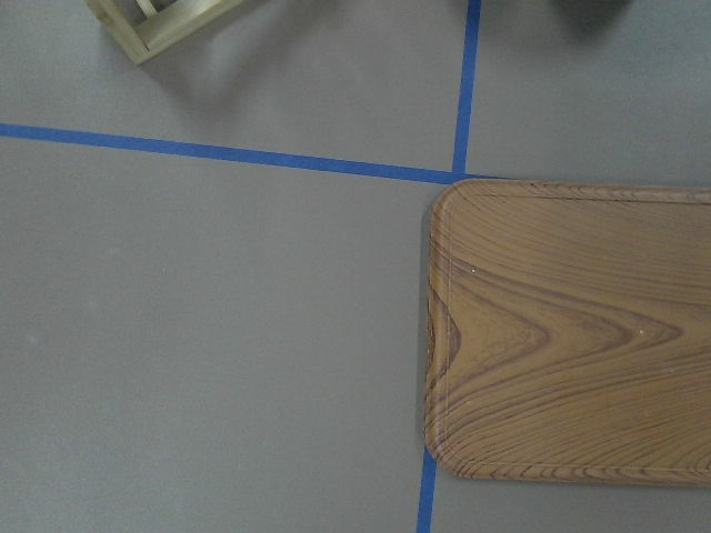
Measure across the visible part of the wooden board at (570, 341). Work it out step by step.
Actual span ~ 21.0 cm
Edges: (567, 480), (574, 186)
Span in pixels = sqrt((574 - 567)**2 + (480 - 186)**2) = 294 px
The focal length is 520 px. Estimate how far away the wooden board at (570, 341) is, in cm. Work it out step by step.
Distance = focal length * actual span / span in pixels = 520 * 21.0 / 294 = 37.1 cm
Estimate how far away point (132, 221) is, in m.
0.391
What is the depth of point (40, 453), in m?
0.378
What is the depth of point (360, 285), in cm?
38.7
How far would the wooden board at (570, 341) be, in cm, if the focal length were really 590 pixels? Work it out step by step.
Distance = focal length * actual span / span in pixels = 590 * 21.0 / 294 = 42.1 cm
